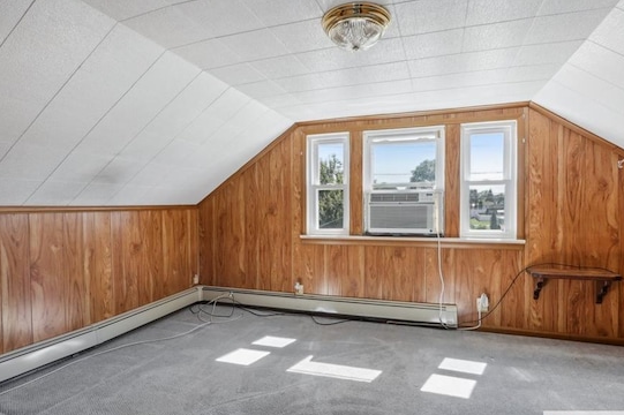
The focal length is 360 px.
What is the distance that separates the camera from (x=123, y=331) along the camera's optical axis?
333 cm

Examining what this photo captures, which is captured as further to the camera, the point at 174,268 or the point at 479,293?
the point at 174,268

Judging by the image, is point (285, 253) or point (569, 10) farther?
point (285, 253)

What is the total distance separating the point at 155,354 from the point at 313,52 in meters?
2.55

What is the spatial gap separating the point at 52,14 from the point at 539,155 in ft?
11.5

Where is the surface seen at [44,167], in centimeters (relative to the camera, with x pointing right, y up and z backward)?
(-174, 26, -241)

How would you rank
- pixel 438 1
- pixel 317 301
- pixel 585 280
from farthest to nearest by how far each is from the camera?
pixel 317 301, pixel 585 280, pixel 438 1

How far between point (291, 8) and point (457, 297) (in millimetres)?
2883

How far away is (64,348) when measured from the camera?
2800 millimetres

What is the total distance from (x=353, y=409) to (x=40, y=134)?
2417 mm

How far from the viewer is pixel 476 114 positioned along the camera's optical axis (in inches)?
132

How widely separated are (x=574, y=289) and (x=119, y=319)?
13.3 feet

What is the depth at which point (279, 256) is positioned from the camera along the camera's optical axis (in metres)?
4.09

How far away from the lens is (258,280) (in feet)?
13.8

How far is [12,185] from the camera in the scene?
2.39 m

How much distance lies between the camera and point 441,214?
3521mm

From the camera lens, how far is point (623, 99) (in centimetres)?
222

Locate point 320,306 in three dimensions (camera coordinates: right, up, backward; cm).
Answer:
(9, -106, -384)

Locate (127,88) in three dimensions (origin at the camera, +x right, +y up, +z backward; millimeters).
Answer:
(-1097, 710, -2197)

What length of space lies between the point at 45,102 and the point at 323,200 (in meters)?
2.63

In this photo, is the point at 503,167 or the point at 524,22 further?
the point at 503,167

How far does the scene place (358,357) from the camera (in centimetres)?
277

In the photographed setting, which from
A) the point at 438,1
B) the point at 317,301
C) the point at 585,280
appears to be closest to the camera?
the point at 438,1
